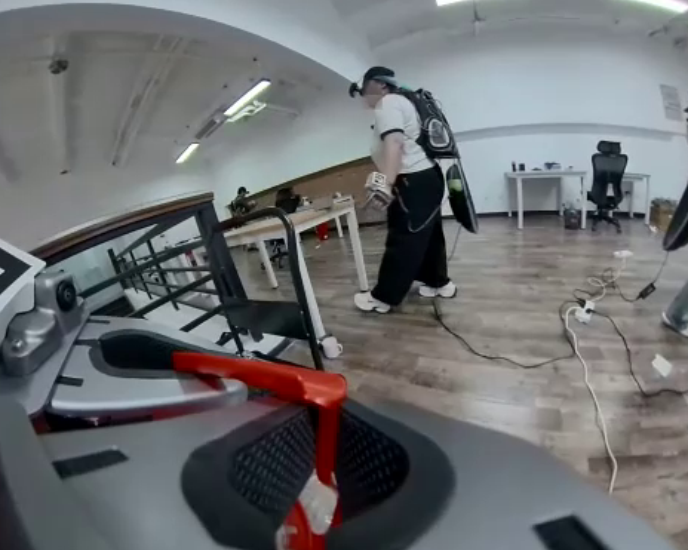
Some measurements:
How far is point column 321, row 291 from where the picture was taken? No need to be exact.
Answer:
209 cm.
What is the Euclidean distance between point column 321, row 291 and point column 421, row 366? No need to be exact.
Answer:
128 cm.
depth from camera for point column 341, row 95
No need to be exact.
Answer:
368 cm.
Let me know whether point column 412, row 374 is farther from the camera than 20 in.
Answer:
Yes.
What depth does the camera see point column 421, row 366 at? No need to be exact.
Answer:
100 cm.
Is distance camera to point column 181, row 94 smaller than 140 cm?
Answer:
No.
